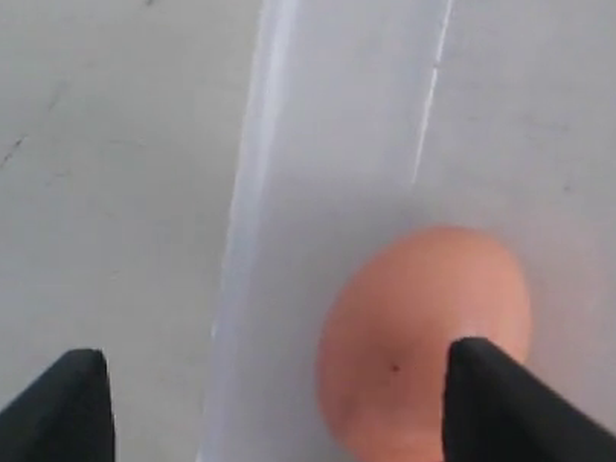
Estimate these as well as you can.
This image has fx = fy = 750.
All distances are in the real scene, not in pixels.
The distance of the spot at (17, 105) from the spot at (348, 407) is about 9.1 inches.
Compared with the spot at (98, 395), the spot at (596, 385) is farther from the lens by 2.6 inches.
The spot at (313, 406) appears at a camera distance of 9.0 inches.
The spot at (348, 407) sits 6.6 inches from the camera.
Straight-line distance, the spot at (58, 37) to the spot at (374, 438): 8.6 inches.
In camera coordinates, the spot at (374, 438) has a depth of 6.5 inches.
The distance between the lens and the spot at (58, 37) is 11.9 inches.
